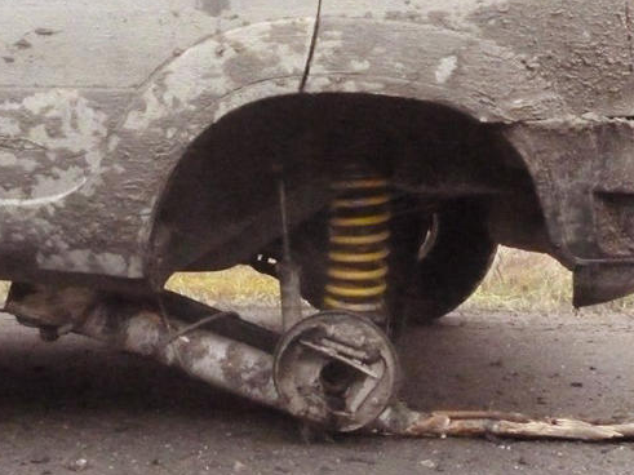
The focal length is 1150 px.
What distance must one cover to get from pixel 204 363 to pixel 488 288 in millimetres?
3344

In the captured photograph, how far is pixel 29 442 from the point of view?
350 cm

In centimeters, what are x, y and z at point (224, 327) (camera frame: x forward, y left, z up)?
(352, 28, -28)

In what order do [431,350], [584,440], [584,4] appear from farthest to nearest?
[431,350], [584,440], [584,4]

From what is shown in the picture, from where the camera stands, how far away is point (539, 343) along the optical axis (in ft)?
16.1

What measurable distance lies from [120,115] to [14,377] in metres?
1.62

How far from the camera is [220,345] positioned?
11.2 feet

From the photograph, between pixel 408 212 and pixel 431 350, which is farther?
pixel 431 350

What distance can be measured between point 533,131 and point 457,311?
2.86 m

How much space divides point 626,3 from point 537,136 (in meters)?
0.39

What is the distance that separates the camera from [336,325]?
3267 millimetres

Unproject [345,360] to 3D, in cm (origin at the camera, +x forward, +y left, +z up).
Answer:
(326, -8, -35)

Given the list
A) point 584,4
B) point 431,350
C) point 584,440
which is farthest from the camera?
point 431,350

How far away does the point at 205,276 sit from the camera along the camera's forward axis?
6185 millimetres

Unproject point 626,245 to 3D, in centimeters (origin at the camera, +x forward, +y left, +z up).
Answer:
(310, -84, -2)

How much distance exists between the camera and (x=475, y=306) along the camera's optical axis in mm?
5925

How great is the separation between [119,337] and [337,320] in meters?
0.67

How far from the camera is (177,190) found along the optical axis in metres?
3.22

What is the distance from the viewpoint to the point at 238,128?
3.19 meters

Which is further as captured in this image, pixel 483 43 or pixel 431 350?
pixel 431 350

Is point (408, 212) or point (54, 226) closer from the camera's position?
point (54, 226)

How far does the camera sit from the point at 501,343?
16.1ft

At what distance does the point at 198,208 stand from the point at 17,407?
108 cm
